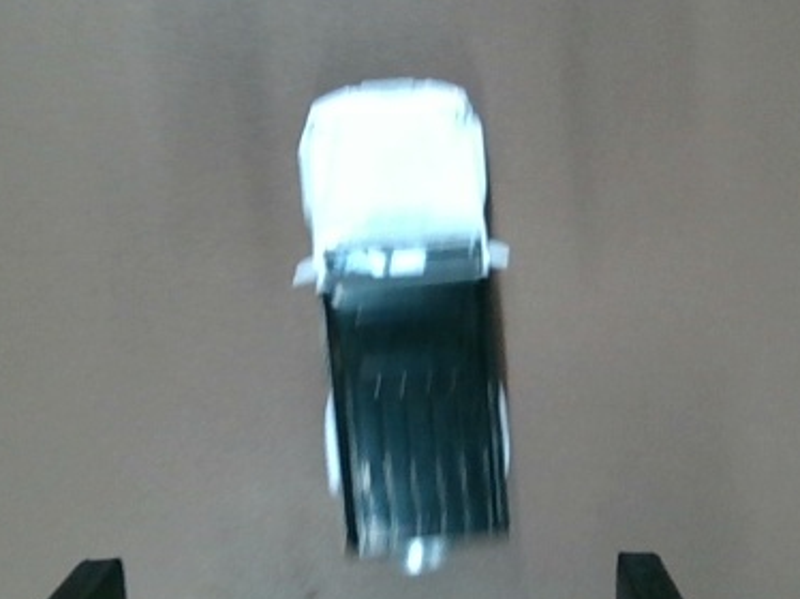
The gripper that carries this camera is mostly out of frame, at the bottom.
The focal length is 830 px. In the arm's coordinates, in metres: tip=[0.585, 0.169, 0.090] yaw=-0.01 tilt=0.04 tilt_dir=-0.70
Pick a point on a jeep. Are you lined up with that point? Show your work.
Jeep: pixel (405, 360)
Spot straight below the gripper: (383, 463)
Error right in the image ≈ 0.007 m
Error up in the image ≈ 0.028 m
Image right, in the arm's axes = (cos(yaw), sin(yaw)) = (cos(-0.01), sin(-0.01)) = (1.000, -0.010)
Image up, in the arm's axes = (-sin(yaw), cos(yaw)) = (0.010, 1.000)
Move = error right × image right + error up × image up = 0.007 × (1.000, -0.010) + 0.028 × (0.010, 1.000) = (0.007, 0.028) m
New position = tip + move = (0.585, 0.169) + (0.007, 0.028) = (0.592, 0.197) m
Distance to move = √(0.007² + 0.028²) = 0.029 m
Lined up (within 0.02 m)? 0.029 ≥ 0.02, so no
